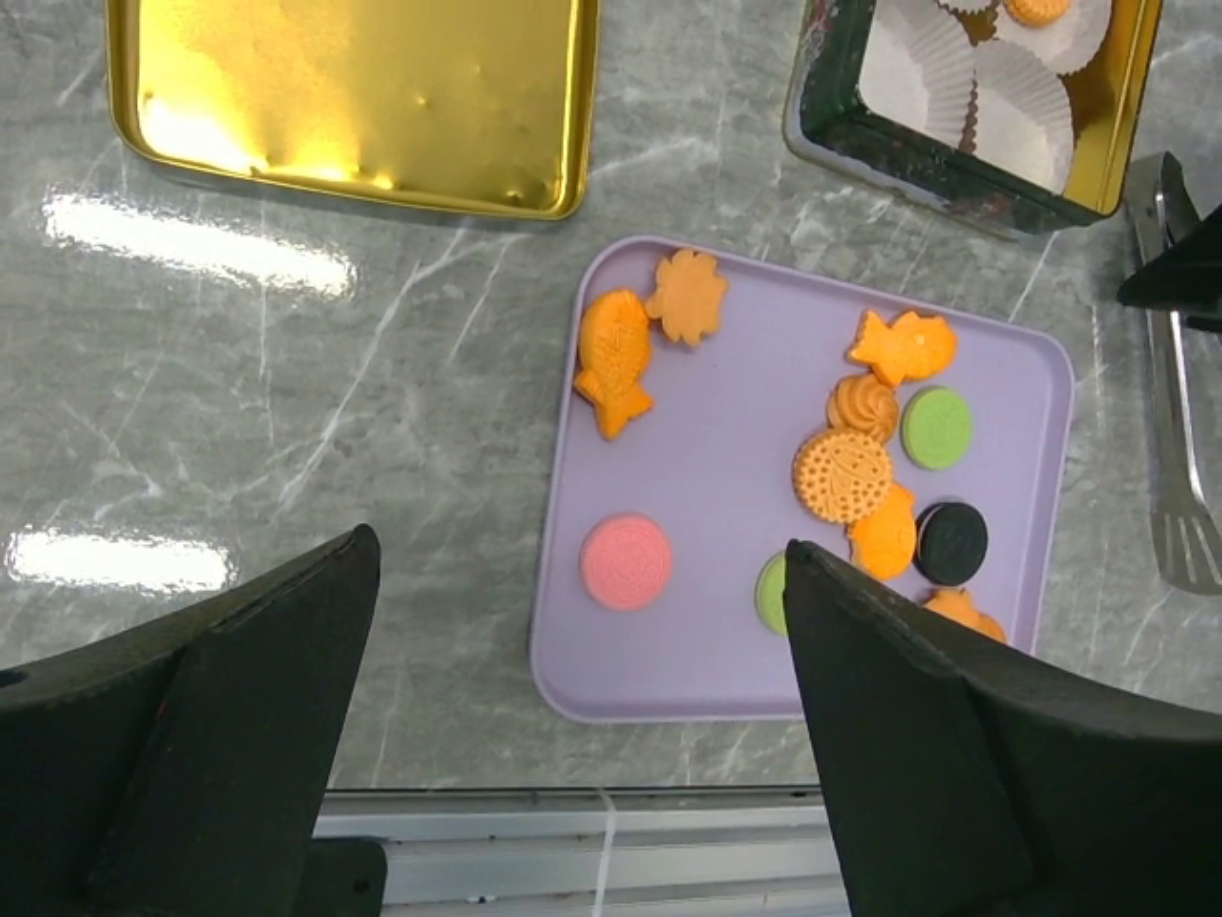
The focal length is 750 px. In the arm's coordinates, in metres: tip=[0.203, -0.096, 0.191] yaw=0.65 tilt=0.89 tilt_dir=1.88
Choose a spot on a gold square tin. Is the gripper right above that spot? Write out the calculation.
Gold square tin: pixel (917, 169)
Going straight down, the gripper lands at: (430, 480)
Error right in the image ≈ 0.223 m
Error up in the image ≈ 0.150 m
Image right, in the arm's axes = (cos(yaw), sin(yaw)) = (cos(0.65), sin(0.65)) = (0.796, 0.605)
Image up, in the arm's axes = (-sin(yaw), cos(yaw)) = (-0.605, 0.796)
Move = error right * image right + error up * image up = 0.223 * (0.796, 0.605) + 0.150 * (-0.605, 0.796) = (0.087, 0.254) m
Target = tip + move = (0.203, -0.096) + (0.087, 0.254) = (0.290, 0.158) m
Distance to move = sqrt(0.087^2 + 0.254^2) = 0.268 m
Lined up (within 0.02 m)? 0.268 >= 0.02, so no
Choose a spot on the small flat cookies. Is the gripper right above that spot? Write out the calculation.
Small flat cookies: pixel (841, 474)
Going straight down, the gripper lands at: (430, 480)
Error right in the image ≈ 0.195 m
Error up in the image ≈ 0.002 m
Image right, in the arm's axes = (cos(yaw), sin(yaw)) = (cos(0.65), sin(0.65)) = (0.796, 0.605)
Image up, in the arm's axes = (-sin(yaw), cos(yaw)) = (-0.605, 0.796)
Move = error right * image right + error up * image up = 0.195 * (0.796, 0.605) + 0.002 * (-0.605, 0.796) = (0.154, 0.120) m
Target = tip + move = (0.203, -0.096) + (0.154, 0.120) = (0.357, 0.024) m
Distance to move = sqrt(0.154^2 + 0.120^2) = 0.195 m
Lined up (within 0.02 m)? 0.195 >= 0.02, so no
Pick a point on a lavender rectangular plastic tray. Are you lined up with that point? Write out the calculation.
Lavender rectangular plastic tray: pixel (707, 574)
Going straight down, the gripper lands at: (430, 480)
Error right in the image ≈ 0.133 m
Error up in the image ≈ -0.047 m
Image right, in the arm's axes = (cos(yaw), sin(yaw)) = (cos(0.65), sin(0.65)) = (0.796, 0.605)
Image up, in the arm's axes = (-sin(yaw), cos(yaw)) = (-0.605, 0.796)
Move = error right * image right + error up * image up = 0.133 * (0.796, 0.605) + (-0.047) * (-0.605, 0.796) = (0.134, 0.043) m
Target = tip + move = (0.203, -0.096) + (0.134, 0.043) = (0.337, -0.053) m
Distance to move = sqrt(0.134^2 + 0.043^2) = 0.141 m
Lined up (within 0.02 m)? 0.141 >= 0.02, so no
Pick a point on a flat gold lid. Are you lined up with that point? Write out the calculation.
Flat gold lid: pixel (344, 96)
Going straight down, the gripper lands at: (430, 480)
Error right in the image ≈ -0.035 m
Error up in the image ≈ 0.152 m
Image right, in the arm's axes = (cos(yaw), sin(yaw)) = (cos(0.65), sin(0.65)) = (0.796, 0.605)
Image up, in the arm's axes = (-sin(yaw), cos(yaw)) = (-0.605, 0.796)
Move = error right * image right + error up * image up = -0.035 * (0.796, 0.605) + 0.152 * (-0.605, 0.796) = (-0.120, 0.100) m
Target = tip + move = (0.203, -0.096) + (-0.120, 0.100) = (0.083, 0.004) m
Distance to move = sqrt((-0.120)^2 + 0.100^2) = 0.156 m
Lined up (within 0.02 m)? 0.156 >= 0.02, so no
